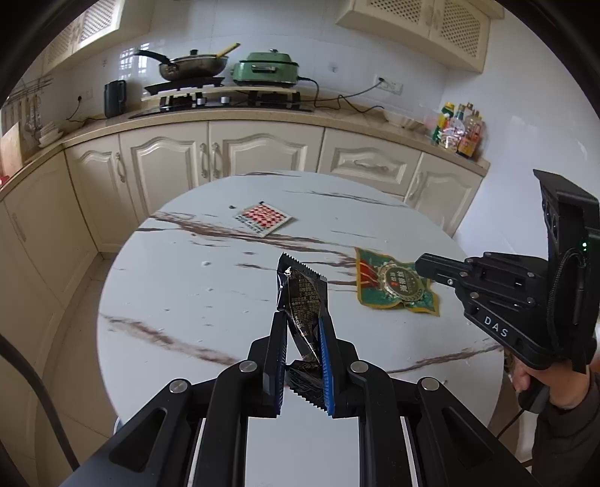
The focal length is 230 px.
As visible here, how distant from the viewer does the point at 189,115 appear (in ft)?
2.148

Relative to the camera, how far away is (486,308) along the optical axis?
0.411 feet

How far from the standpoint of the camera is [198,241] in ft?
1.029

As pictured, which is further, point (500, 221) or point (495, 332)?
point (500, 221)

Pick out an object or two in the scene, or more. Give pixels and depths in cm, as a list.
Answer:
- green wrapper (394,286): 29.8 cm
- black snack wrapper (302,295): 13.5 cm
- round marble table (187,292): 25.0 cm
- red checkered wrapper (263,219): 36.6 cm

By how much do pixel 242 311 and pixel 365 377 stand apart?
0.191 m

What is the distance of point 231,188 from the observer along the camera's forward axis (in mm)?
429

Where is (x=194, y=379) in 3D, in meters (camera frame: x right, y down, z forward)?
(-0.098, 0.106, 0.183)

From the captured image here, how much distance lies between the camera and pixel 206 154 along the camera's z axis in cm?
77.2

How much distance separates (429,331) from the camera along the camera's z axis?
10.06 inches

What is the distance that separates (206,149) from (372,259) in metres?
0.745

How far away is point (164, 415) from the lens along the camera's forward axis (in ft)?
0.176

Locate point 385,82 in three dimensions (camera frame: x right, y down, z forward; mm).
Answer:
(474, -1034, 1010)

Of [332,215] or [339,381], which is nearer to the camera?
[339,381]

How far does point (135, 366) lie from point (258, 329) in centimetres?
13.8

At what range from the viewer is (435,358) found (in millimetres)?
230

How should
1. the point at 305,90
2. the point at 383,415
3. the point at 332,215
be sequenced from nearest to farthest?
the point at 383,415 < the point at 332,215 < the point at 305,90

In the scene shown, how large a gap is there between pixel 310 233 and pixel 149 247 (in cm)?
24.0
